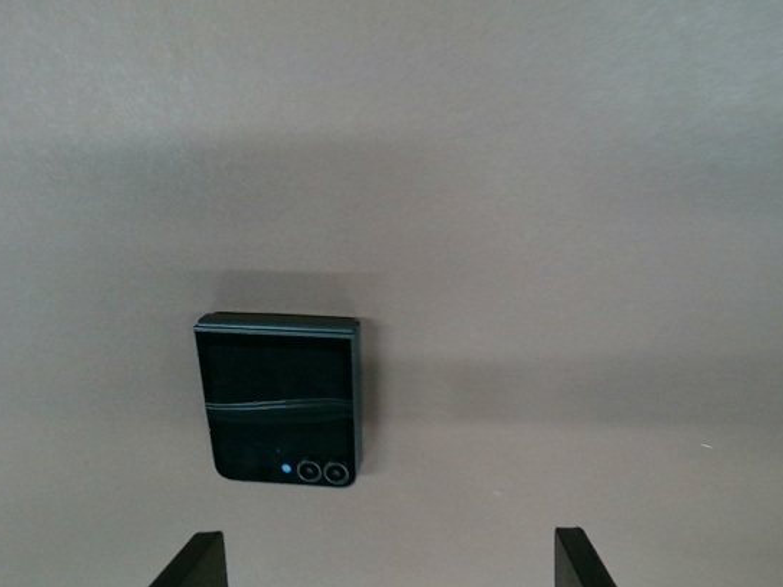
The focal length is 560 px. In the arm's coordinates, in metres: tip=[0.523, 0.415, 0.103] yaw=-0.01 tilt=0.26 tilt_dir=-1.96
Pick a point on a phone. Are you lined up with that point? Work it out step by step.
Phone: pixel (279, 398)
Going straight down, the gripper lands at: (423, 385)
Offset right in the image: about -0.064 m
Offset up in the image: about -0.001 m
Image right, in the arm's axes = (cos(yaw), sin(yaw)) = (cos(-0.01), sin(-0.01)) = (1.000, -0.010)
Image up, in the arm's axes = (-sin(yaw), cos(yaw)) = (0.010, 1.000)
Move = offset right * image right + offset up * image up = -0.064 * (1.000, -0.010) + (-0.001) * (0.010, 1.000) = (-0.064, 0.000) m
Goal = tip + move = (0.523, 0.415) + (-0.064, 0.000) = (0.459, 0.415) m
Length of the move = sqrt((-0.064)^2 + 0.000^2) = 0.064 m
Lined up (within 0.02 m)? 0.064 >= 0.02, so no
